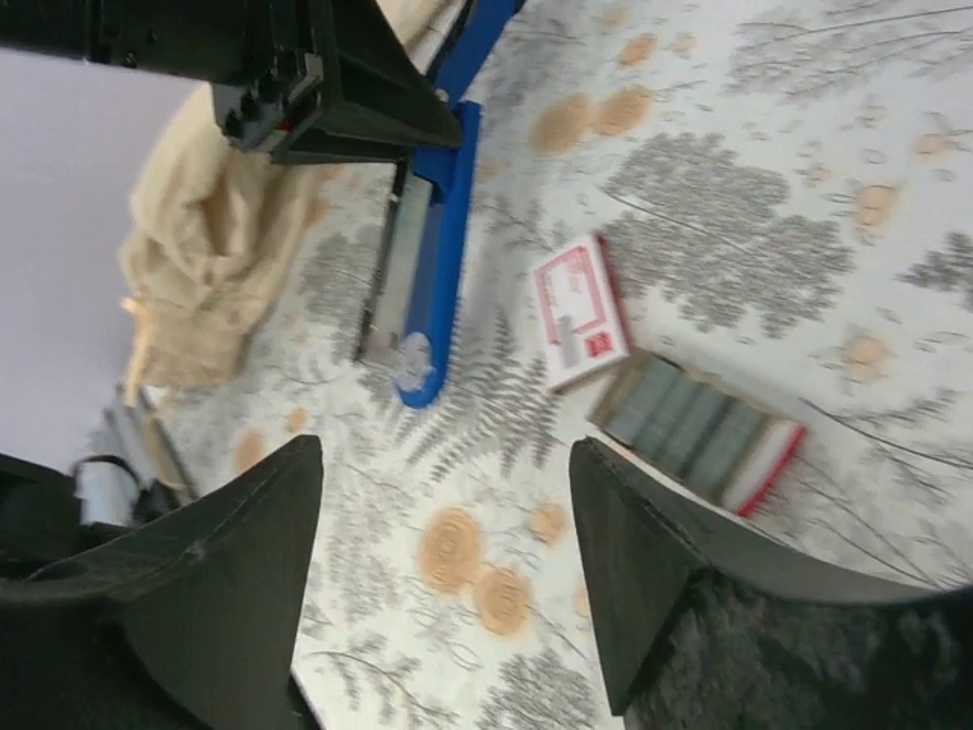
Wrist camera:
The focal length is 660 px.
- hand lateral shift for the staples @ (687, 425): Right 9.1 centimeters.
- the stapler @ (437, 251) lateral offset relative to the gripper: Left 0.5 centimeters.
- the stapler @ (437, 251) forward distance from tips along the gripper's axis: 15.7 centimeters.
